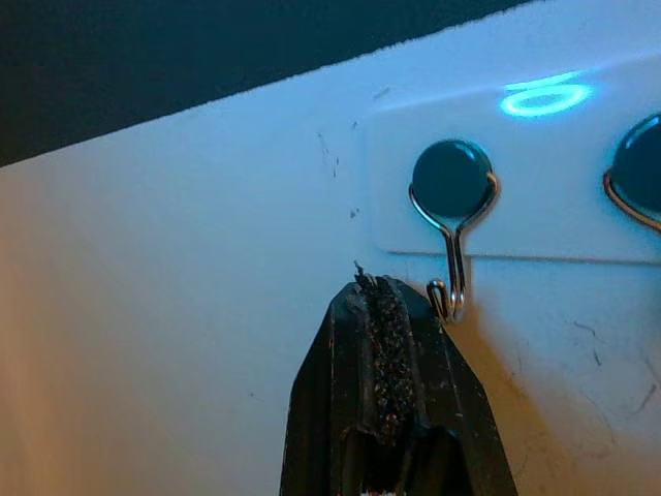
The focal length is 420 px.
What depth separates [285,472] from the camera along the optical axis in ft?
0.215

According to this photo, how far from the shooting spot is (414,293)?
0.093 m

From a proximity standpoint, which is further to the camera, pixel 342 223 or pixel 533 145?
pixel 342 223

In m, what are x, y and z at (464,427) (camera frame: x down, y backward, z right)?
(0.029, -0.066, 0.021)

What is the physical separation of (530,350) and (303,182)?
3.11 inches

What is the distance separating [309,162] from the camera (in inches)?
5.13

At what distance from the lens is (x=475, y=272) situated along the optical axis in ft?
0.340

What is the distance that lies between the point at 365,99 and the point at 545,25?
1.80 inches

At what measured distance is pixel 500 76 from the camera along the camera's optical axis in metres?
0.096

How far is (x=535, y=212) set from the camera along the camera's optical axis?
95mm

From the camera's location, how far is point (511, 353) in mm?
102

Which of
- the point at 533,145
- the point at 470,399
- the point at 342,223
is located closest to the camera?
the point at 470,399

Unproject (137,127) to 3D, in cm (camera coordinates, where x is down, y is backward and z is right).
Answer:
(-4.8, -17.5, -8.0)

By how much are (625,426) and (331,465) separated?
7.0 cm

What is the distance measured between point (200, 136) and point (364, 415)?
4.81 inches

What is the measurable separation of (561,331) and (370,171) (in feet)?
0.203

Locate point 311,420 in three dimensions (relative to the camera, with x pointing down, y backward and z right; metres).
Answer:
(0.030, -0.070, -0.003)

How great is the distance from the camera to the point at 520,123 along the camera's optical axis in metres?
0.094

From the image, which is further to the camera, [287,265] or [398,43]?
[287,265]

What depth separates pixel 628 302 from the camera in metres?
0.088

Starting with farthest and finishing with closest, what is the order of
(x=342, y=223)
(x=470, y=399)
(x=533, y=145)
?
(x=342, y=223) > (x=533, y=145) > (x=470, y=399)

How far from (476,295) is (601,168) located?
39 mm
